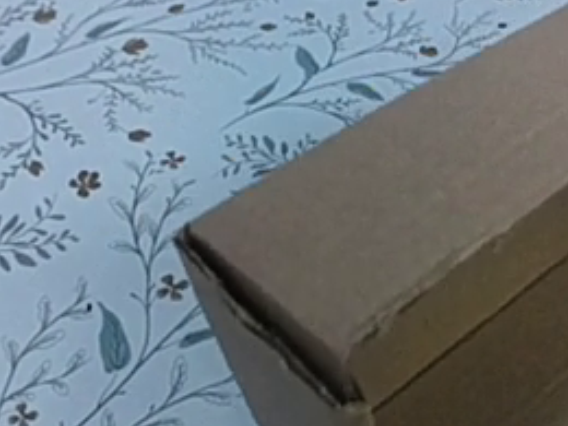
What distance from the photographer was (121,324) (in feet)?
1.05

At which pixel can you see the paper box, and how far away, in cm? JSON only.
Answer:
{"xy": [477, 180], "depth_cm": 13.0}

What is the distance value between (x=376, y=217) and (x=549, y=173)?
0.106 ft

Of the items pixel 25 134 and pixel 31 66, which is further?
pixel 31 66

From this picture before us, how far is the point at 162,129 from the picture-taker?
1.280 feet

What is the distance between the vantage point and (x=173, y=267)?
0.34m

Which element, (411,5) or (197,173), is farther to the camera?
(411,5)

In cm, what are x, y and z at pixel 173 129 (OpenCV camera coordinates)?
(-5.9, -4.4, 39.0)

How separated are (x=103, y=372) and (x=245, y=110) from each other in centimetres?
16.3

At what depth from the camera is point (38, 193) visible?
366mm

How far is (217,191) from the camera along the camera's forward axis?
1.194 ft

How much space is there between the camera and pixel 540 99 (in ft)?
0.48

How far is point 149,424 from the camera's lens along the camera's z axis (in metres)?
0.29

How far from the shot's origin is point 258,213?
135 mm

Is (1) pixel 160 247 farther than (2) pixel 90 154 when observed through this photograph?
No

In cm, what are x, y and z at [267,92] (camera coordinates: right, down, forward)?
(-1.0, -6.6, 40.6)

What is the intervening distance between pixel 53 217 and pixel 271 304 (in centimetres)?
26.2

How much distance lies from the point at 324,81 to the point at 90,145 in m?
0.13
